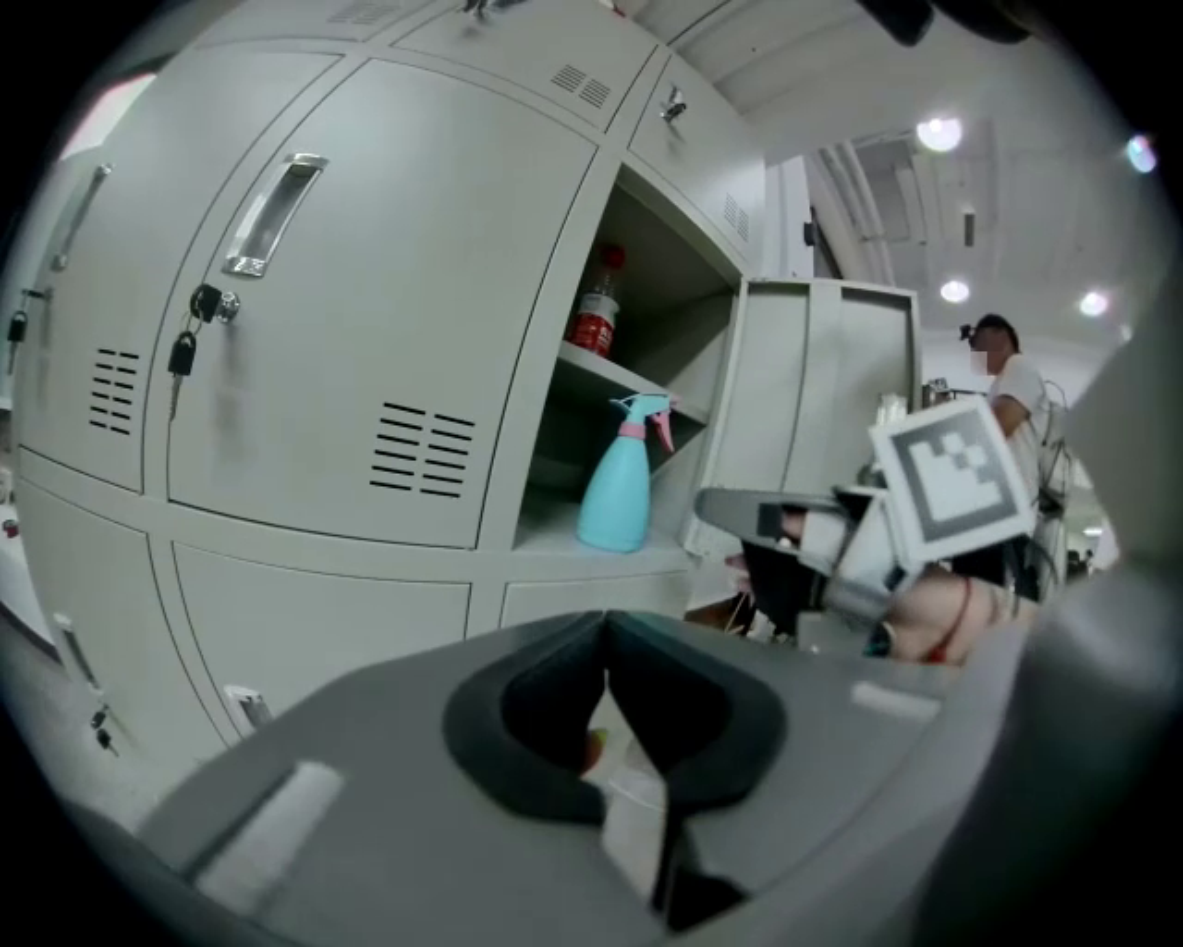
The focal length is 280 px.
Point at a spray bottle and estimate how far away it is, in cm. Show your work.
Pixel: (618, 496)
Opposite edges: (603, 550), (651, 395)
Span in the image = √((651 - 603)² + (550 - 395)²) = 162 px
Real span ≈ 18.5 cm
Depth = focal length · real span / span in the image = 280 · 18.5 / 162 = 32.0 cm
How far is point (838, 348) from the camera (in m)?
0.27
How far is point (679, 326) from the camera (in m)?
0.49
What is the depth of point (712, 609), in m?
1.31
